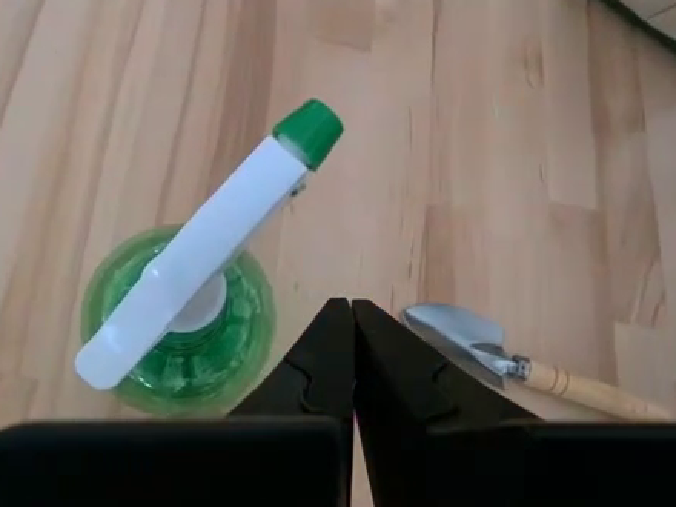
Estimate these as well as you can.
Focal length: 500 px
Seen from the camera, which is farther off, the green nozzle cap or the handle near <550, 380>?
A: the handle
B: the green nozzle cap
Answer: A
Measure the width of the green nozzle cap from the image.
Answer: 1.4 cm.
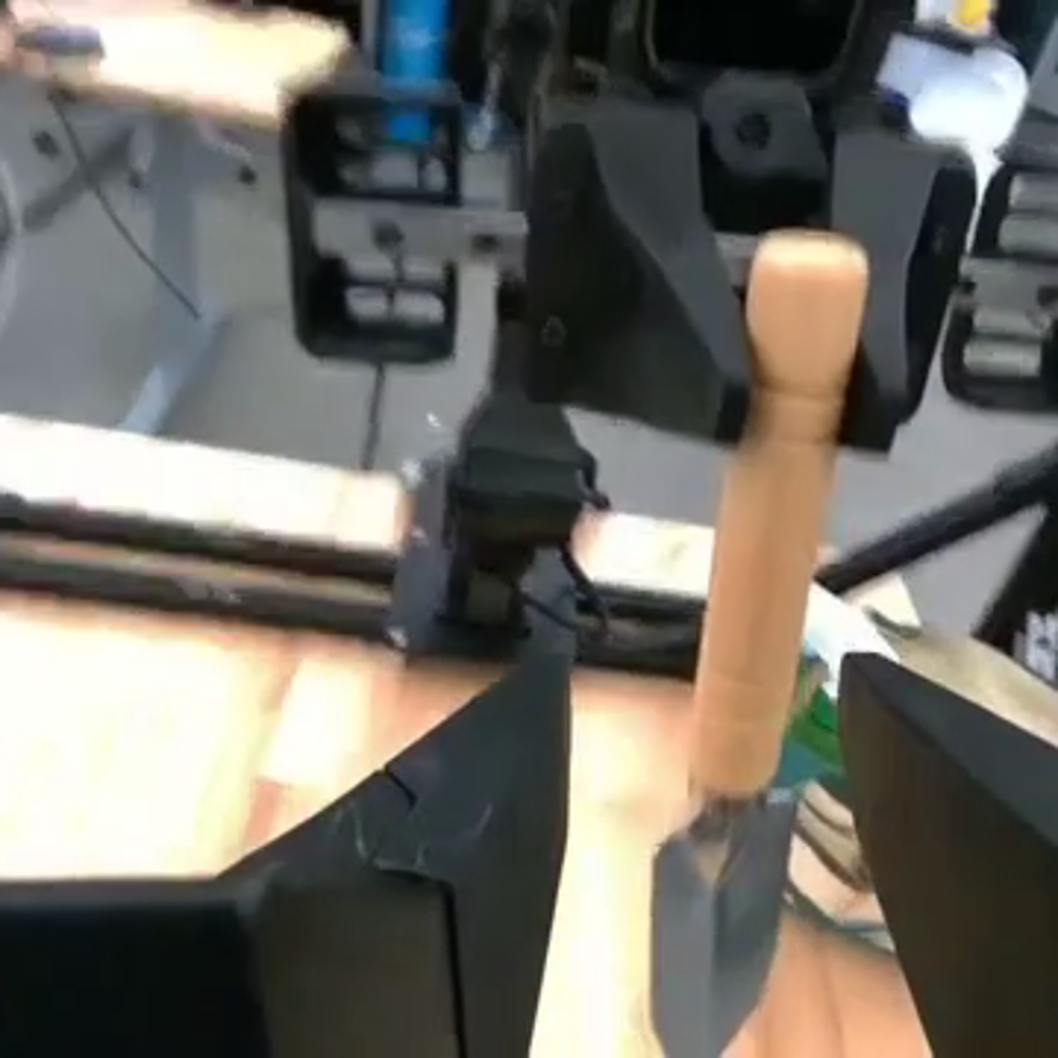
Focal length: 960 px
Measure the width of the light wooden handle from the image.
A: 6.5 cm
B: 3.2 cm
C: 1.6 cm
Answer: C
